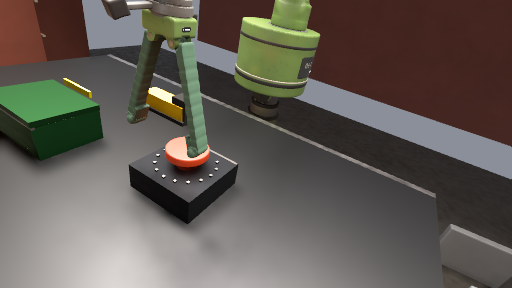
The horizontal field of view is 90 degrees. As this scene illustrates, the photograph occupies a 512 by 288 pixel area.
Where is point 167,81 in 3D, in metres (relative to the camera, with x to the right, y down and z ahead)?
(-0.415, -0.293, 1.209)

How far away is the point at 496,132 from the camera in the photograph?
3.625 meters

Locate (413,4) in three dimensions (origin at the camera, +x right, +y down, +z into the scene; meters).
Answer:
(2.173, -1.925, 3.555)

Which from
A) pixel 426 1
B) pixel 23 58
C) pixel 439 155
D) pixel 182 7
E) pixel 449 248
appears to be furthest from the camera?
pixel 426 1

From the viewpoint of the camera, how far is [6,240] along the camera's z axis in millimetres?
452

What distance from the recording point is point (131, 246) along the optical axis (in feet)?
1.592

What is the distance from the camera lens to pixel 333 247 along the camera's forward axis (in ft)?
1.871

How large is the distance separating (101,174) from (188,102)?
0.358 m

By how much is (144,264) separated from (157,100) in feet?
1.956

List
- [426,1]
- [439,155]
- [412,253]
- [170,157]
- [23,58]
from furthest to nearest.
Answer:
[426,1], [439,155], [23,58], [412,253], [170,157]

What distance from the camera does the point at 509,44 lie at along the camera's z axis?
10.612 ft

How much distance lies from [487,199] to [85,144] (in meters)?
3.062

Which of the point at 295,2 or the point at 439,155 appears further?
the point at 439,155

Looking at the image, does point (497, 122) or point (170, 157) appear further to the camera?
point (497, 122)

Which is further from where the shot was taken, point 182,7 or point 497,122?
point 497,122

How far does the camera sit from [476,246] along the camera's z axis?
1.448m

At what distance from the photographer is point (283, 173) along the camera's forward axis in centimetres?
76.8

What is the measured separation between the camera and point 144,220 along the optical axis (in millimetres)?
539

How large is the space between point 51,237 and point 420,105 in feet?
15.111

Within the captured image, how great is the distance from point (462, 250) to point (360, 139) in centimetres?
154.9

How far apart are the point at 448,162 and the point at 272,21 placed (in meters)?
2.771

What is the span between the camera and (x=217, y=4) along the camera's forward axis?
503.7 cm

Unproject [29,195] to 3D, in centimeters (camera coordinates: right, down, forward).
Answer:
(-47.3, 10.8, 53.9)
